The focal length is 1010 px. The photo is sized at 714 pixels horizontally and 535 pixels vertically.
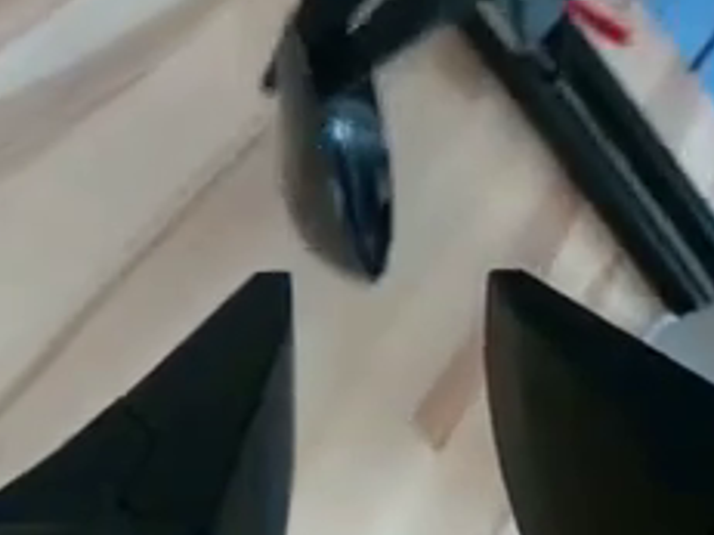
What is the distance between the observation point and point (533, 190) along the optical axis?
0.573 m

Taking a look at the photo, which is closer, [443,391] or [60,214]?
[60,214]

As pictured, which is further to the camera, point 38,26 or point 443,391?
point 443,391

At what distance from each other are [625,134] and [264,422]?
1.878ft

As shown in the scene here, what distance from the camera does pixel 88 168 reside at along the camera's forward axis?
0.396 metres

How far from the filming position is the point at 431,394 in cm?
48.5

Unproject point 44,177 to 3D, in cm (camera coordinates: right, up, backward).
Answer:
(-12.1, 3.5, -38.3)

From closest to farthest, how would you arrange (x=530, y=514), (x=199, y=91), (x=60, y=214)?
(x=530, y=514) < (x=60, y=214) < (x=199, y=91)

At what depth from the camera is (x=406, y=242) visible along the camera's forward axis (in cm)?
50.0

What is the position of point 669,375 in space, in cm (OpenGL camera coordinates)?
(2.5, -0.8, -8.2)

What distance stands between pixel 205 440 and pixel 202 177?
1.212 ft

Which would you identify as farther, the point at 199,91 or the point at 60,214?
the point at 199,91

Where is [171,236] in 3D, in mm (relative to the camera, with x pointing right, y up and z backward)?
(-77, 13, -415)

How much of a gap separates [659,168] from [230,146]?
0.991 ft

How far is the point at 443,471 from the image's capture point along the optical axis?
18.87 inches

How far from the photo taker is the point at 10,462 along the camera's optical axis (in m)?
0.351

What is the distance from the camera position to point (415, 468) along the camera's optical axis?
1.538 ft

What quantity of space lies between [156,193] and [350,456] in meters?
0.141

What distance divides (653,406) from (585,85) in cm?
55.1

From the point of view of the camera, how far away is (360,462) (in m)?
0.448

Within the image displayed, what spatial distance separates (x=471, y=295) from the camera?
20.45 inches

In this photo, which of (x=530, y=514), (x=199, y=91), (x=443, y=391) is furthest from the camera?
(x=443, y=391)
